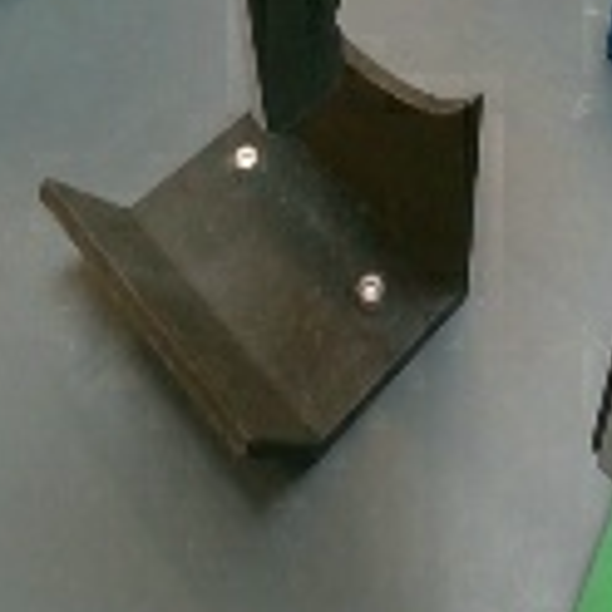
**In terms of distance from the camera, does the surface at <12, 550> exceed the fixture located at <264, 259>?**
No

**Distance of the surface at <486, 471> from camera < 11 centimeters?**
No

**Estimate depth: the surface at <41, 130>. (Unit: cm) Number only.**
36.9

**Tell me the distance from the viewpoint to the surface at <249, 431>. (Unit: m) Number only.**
0.237

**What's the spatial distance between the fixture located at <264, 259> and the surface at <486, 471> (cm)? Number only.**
10.8

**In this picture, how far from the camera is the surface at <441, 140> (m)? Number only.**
0.259

